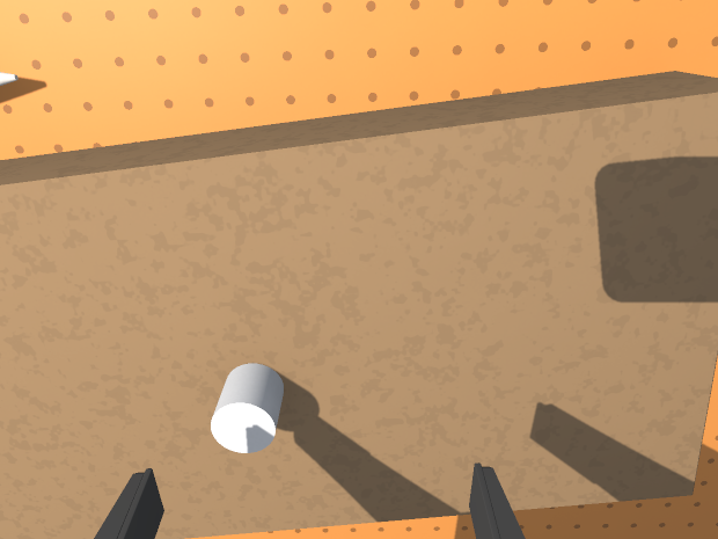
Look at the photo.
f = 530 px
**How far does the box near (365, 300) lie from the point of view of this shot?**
14.9 centimetres

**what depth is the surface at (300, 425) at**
16.8 centimetres

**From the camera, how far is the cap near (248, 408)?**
14.2 centimetres

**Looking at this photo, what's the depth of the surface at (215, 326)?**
15.2 centimetres

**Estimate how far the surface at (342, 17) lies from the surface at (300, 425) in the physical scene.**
12.5 centimetres

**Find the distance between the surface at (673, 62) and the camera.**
16.0 centimetres

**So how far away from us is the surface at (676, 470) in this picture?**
17.5 centimetres

